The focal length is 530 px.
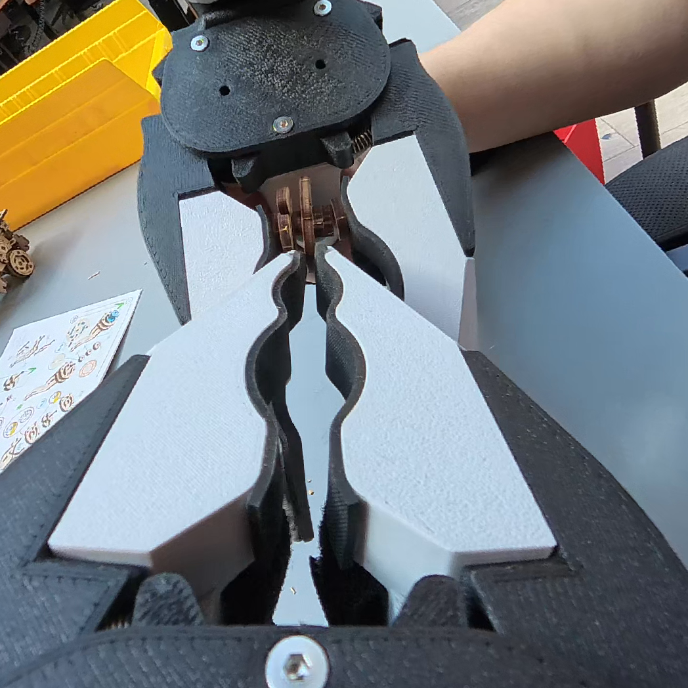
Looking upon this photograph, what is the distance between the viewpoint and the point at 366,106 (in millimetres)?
150

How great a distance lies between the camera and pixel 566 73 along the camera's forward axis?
0.279 metres

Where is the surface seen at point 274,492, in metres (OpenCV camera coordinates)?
(-0.011, 0.021, 0.078)

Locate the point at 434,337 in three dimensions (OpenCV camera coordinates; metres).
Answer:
(0.016, -0.002, 0.101)

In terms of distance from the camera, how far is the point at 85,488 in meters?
0.072

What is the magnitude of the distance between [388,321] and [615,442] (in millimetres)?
140

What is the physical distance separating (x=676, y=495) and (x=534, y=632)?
15.7cm

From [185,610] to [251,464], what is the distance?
0.021 metres

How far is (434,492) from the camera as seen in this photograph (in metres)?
0.074

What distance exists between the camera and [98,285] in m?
0.427

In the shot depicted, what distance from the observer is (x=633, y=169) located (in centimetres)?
42.4

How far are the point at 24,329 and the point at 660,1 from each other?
1.623 ft

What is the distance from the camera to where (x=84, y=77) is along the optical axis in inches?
17.97

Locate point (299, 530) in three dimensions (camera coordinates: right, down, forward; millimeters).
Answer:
(-13, 48, 142)

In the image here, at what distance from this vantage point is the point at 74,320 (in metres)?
0.408

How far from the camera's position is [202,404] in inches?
3.35
